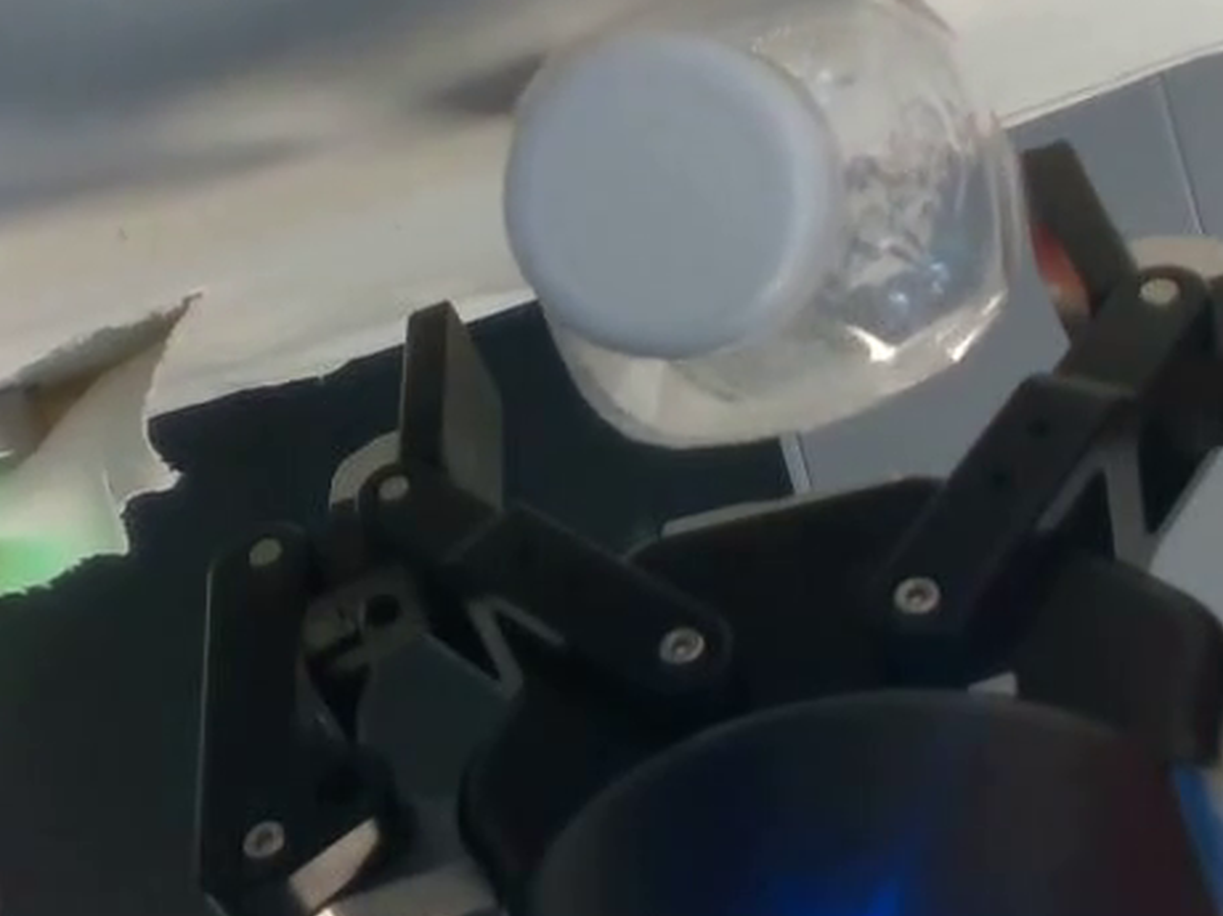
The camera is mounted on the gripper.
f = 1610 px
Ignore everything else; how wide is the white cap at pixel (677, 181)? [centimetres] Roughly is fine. Around 3 cm, I'd say.
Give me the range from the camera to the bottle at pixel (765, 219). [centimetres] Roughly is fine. I'd say 15 cm.
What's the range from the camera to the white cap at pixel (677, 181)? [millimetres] 153 mm, roughly.
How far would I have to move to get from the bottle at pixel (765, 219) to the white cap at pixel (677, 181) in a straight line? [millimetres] 9 mm
